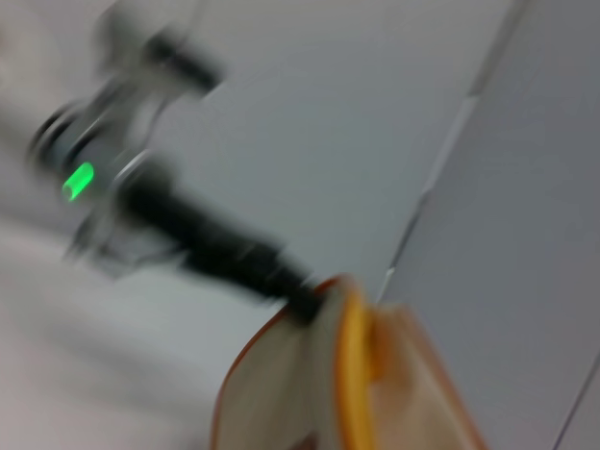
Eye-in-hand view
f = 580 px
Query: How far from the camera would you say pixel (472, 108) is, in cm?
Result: 90.7 centimetres, roughly.
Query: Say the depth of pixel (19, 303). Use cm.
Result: I'd estimate 56.5 centimetres.
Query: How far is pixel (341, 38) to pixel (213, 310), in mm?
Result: They're about 411 millimetres apart.
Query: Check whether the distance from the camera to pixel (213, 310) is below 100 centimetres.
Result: yes
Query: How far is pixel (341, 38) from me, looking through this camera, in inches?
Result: Close to 32.0 inches.
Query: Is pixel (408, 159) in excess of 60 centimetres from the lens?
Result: yes
